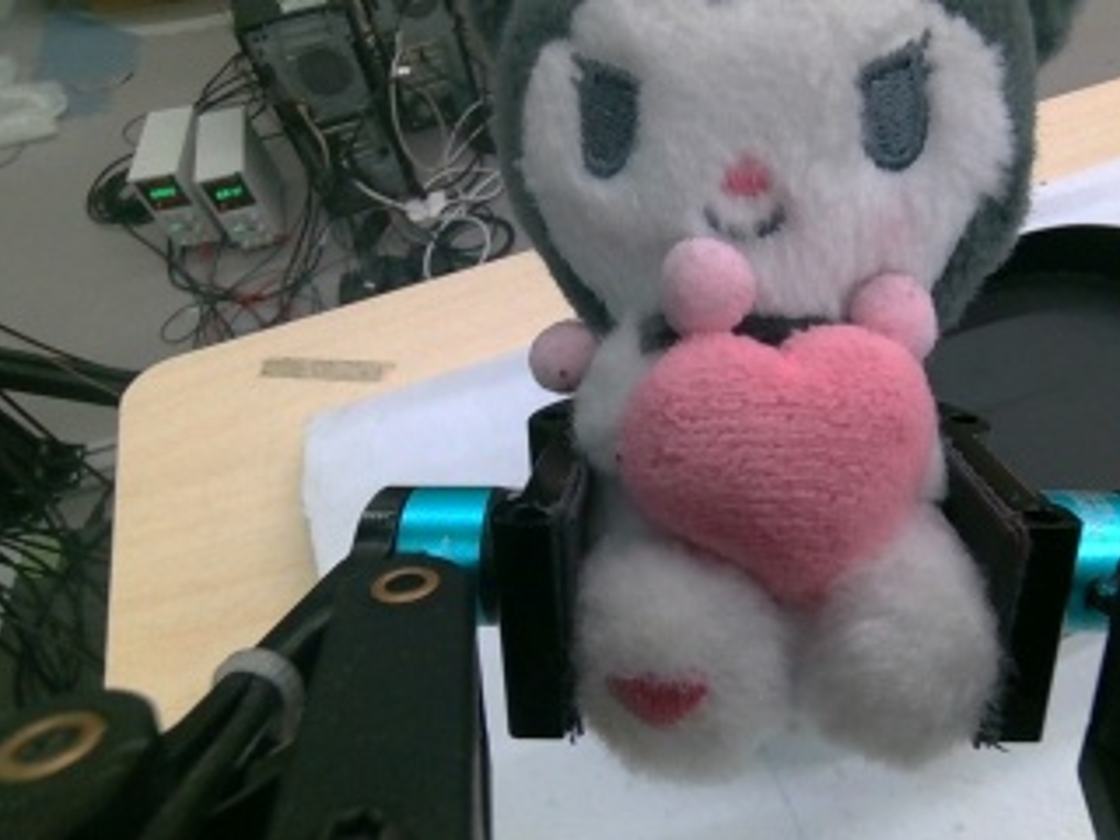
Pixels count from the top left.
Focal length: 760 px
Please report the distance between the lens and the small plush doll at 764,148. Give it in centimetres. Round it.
8 centimetres
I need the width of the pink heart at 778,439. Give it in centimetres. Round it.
3 centimetres
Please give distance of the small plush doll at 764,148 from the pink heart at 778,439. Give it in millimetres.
33 millimetres
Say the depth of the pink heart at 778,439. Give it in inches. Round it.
3 inches
